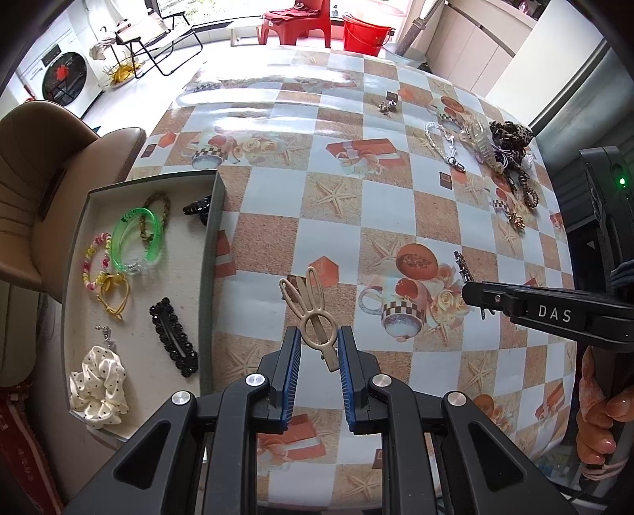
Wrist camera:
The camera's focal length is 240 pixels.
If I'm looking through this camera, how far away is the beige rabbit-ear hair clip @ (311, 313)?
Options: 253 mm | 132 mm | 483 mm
132 mm

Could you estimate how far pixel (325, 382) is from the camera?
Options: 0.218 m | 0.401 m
0.218 m

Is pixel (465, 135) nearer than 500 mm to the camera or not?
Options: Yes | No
Yes

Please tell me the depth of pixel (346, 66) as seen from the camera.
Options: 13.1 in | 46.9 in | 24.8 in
13.1 in

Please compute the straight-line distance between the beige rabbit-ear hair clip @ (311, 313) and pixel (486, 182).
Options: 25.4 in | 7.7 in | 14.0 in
14.0 in

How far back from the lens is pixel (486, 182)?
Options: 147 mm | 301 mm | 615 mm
301 mm

